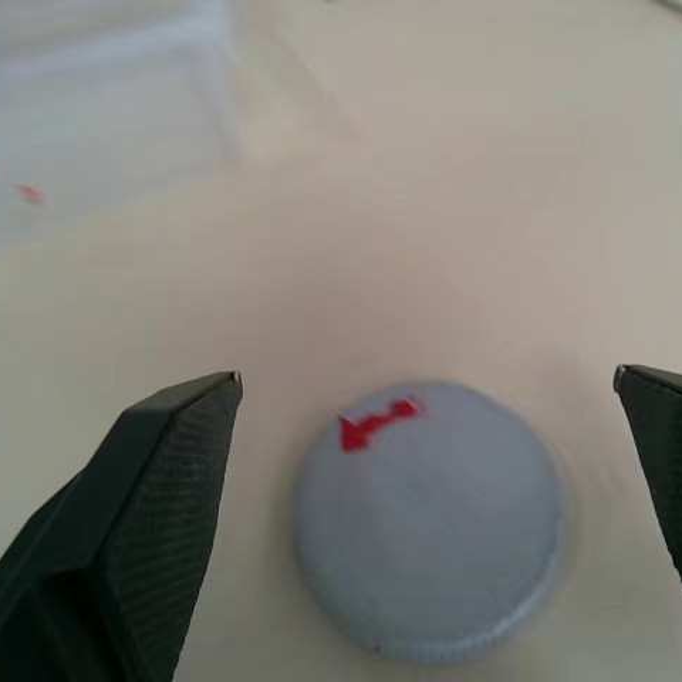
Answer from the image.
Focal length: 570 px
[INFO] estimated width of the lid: 4.9 centimetres
